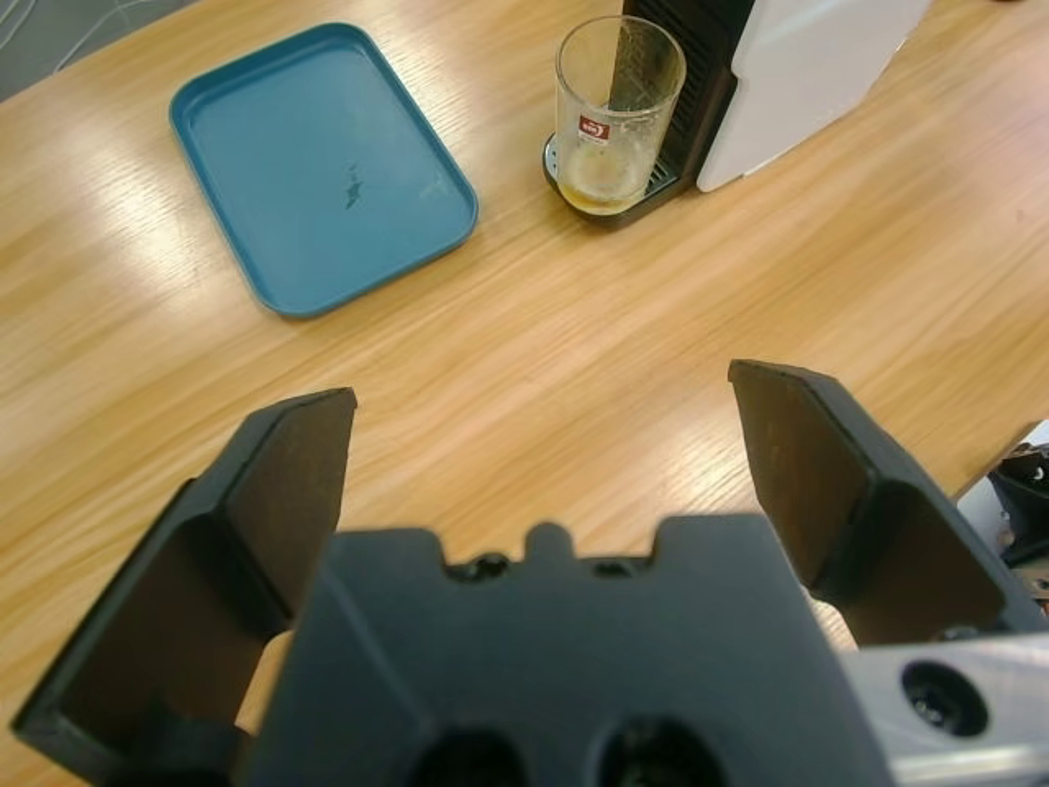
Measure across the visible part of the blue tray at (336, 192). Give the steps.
True size ≈ 17.2 cm
Opposite edges: (218, 216), (420, 115)
Apparent size = √((420 − 218)² + (216 − 115)²) = 226 px
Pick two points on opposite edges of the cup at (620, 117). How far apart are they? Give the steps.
True size ≈ 6.6 cm
Opposite edges: (558, 95), (665, 133)
Apparent size = √((665 − 558)² + (133 − 95)²) = 114 px
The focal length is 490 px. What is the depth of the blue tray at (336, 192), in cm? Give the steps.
Depth = focal length × true size ÷ apparent size = 490 × 17.2 ÷ 226 = 37.3 cm
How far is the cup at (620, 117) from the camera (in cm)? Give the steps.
Depth = focal length × true size ÷ apparent size = 490 × 6.6 ÷ 114 = 28.4 cm
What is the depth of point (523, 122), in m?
0.390
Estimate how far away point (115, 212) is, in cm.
36.0
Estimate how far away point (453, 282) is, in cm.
35.3
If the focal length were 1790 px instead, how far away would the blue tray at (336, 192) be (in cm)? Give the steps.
Depth = focal length × true size ÷ apparent size = 1790 × 17.2 ÷ 226 = 136.2 cm
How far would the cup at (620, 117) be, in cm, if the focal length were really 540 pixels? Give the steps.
Depth = focal length × true size ÷ apparent size = 540 × 6.6 ÷ 114 = 31.3 cm
